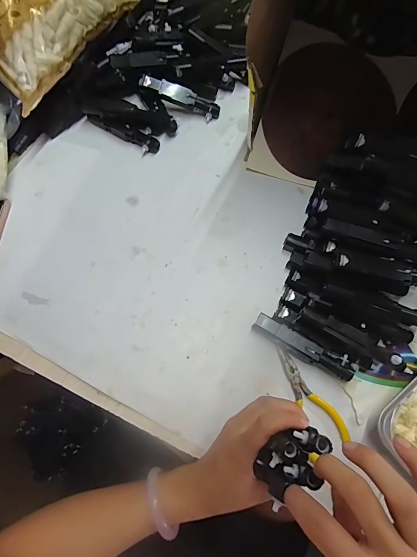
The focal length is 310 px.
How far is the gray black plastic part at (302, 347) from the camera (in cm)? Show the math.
Edge pixels: (256, 320), (351, 379)
True size: about 13.1 cm
Size in pixels = sqrt((351 - 256)^2 + (379 - 320)^2) = 112 px
Depth = focal length * true size / size in pixels = 310 * 13.1 / 112 = 36.3 cm
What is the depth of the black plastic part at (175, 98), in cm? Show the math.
Edge pixels: (141, 78), (219, 115)
True size: about 13.0 cm
Size in pixels = sqrt((219 - 141)^2 + (115 - 78)^2) = 86 px
Depth = focal length * true size / size in pixels = 310 * 13.0 / 86 = 46.9 cm
